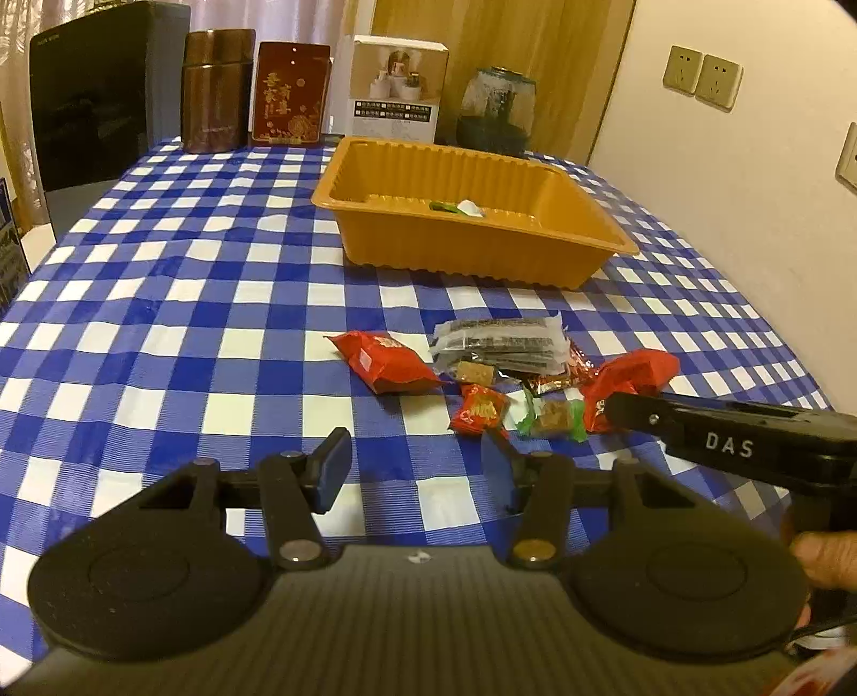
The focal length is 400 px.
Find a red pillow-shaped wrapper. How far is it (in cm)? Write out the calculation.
Location: (383, 362)
Edge pixels: (363, 381), (402, 344)
Size in the image = √((402 − 363)² + (381 − 344)²) = 54 px
Physical size ≈ 2.9 cm
Distance = focal length × physical size / size in the image = 400 × 2.9 / 54 = 21.5 cm
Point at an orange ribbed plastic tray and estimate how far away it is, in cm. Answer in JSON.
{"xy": [589, 225], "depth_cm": 36.6}
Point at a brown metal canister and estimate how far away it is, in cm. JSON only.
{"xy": [217, 91], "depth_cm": 43.6}
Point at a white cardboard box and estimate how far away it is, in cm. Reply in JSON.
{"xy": [397, 86], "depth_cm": 48.0}
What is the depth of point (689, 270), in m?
0.465
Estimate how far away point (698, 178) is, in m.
0.506
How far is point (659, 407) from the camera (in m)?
0.163
